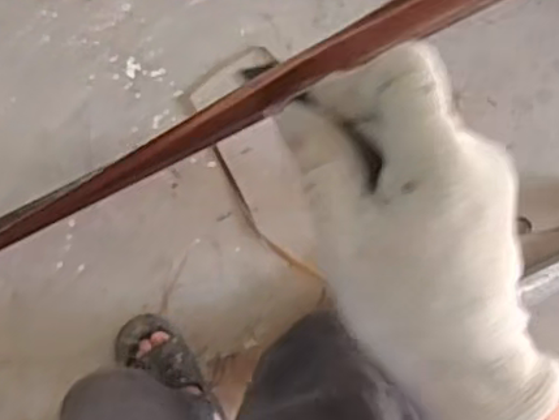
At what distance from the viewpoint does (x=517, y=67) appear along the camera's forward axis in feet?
4.195

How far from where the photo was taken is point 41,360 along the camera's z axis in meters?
1.234

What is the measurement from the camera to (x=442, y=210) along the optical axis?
25.6cm

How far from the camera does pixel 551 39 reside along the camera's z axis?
1274mm

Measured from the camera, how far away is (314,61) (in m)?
0.293

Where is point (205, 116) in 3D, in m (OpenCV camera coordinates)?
(-0.027, -0.034, 0.291)

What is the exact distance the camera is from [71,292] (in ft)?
4.039

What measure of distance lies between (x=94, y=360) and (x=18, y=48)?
1.609ft

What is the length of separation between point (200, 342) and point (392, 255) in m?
1.020

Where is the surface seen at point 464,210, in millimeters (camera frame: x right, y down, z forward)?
(62, 0, 258)

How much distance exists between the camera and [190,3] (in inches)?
49.95

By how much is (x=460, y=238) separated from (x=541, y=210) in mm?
1077

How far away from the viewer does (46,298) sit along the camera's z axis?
1.226 m

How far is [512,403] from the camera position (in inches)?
10.37

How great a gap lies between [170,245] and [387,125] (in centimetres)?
98.5

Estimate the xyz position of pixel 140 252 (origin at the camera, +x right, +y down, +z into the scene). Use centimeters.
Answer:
(-21.1, 6.4, 122.6)
